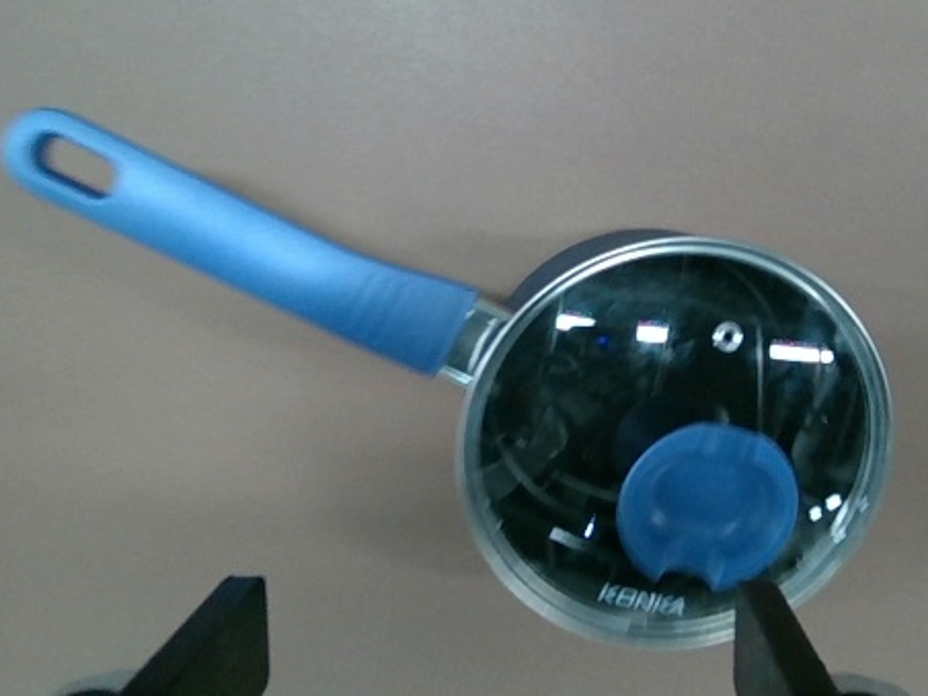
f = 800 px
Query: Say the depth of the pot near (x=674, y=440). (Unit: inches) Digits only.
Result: 10.1
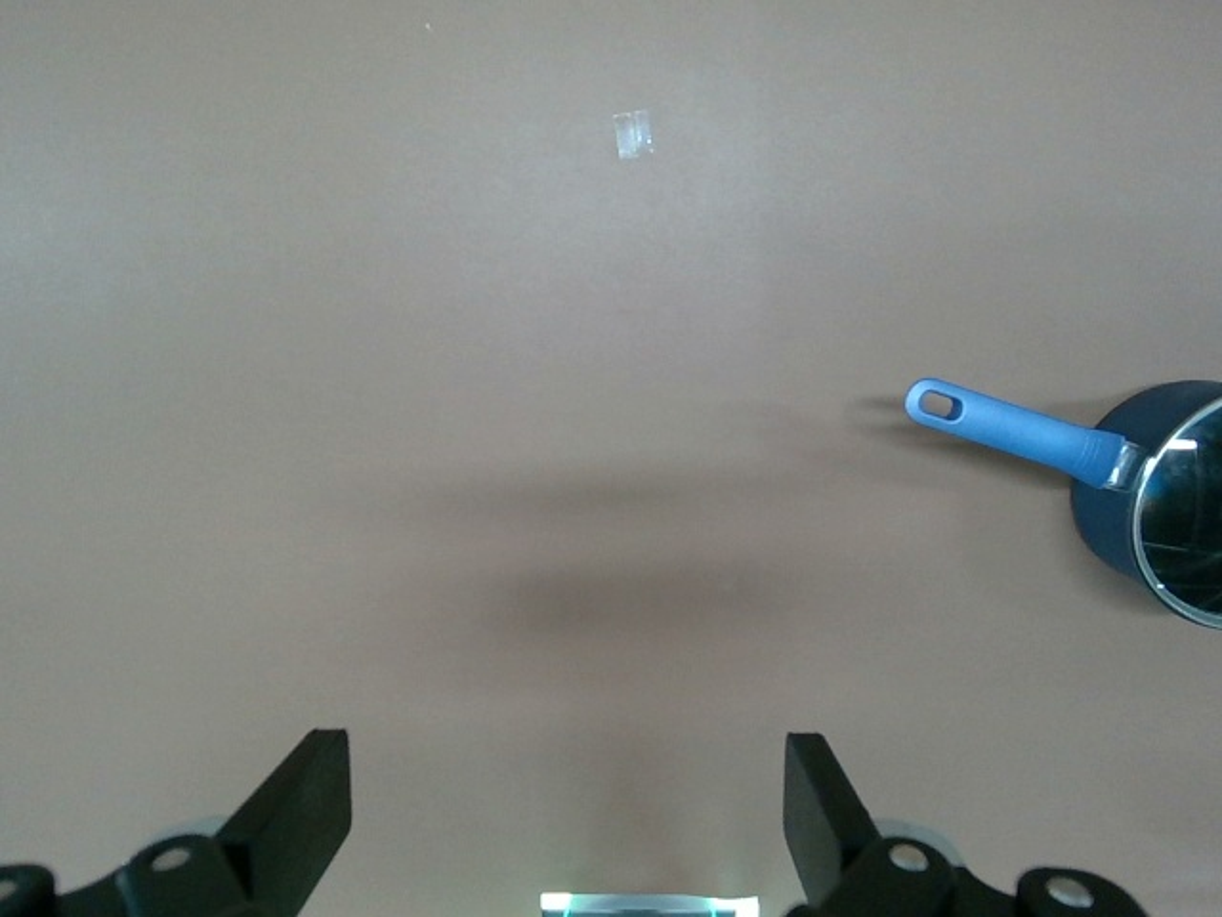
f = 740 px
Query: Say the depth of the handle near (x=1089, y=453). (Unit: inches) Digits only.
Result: 18.9
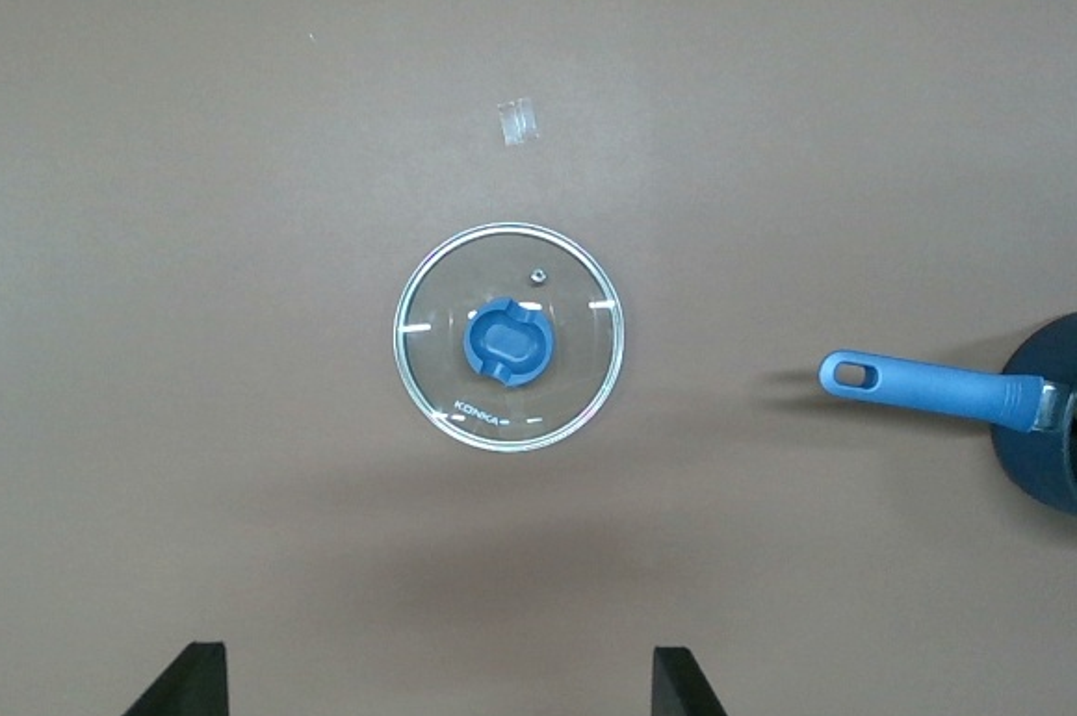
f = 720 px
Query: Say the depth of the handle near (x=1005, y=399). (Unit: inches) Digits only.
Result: 17.9
